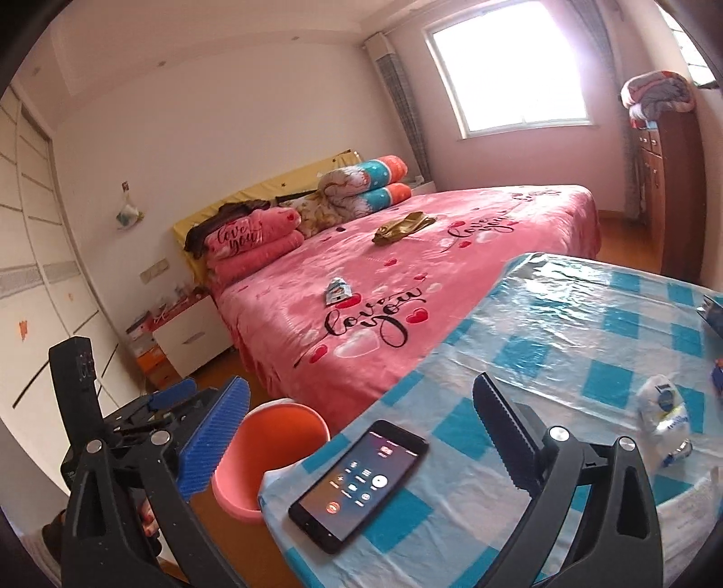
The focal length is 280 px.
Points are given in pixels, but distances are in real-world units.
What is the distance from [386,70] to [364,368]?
10.898 feet

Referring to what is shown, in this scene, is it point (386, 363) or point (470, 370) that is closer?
point (470, 370)

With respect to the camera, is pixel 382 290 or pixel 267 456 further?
pixel 382 290

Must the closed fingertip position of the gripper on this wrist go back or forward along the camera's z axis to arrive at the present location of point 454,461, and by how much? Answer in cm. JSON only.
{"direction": "forward", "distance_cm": 7.5}

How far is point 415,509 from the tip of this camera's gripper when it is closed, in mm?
147

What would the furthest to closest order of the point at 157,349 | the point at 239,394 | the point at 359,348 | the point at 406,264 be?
1. the point at 157,349
2. the point at 406,264
3. the point at 359,348
4. the point at 239,394

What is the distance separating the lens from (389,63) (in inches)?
89.93

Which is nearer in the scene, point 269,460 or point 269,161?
point 269,460

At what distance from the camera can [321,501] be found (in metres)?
0.196

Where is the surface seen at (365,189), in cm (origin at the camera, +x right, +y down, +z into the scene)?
(0.8, -83.7, 201.0)

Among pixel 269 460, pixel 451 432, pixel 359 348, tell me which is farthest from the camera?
pixel 359 348

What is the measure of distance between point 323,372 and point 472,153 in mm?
2843

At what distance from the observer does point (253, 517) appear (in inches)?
10.15

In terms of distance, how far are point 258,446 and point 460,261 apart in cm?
70.9

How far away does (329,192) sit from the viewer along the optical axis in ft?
6.887

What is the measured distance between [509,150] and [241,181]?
2506 millimetres

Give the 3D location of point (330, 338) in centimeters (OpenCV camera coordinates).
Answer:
(-8.1, 9.3, 65.3)

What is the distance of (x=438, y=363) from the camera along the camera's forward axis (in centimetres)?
31.5

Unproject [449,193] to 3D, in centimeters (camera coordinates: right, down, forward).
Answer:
(62.7, -77.7, 188.6)

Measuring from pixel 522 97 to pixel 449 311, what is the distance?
265.9 cm

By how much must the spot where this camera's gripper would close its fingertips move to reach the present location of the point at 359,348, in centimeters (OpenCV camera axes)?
(-1.2, 6.4, 44.0)

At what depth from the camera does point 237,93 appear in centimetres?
180.7

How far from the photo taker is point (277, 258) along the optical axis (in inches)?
68.94

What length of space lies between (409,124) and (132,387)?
357.6 centimetres

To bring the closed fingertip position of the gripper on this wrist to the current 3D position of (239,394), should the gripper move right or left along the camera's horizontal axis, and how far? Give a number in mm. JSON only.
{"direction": "left", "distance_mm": 51}

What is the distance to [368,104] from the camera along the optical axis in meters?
2.612

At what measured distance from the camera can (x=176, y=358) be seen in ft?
5.073
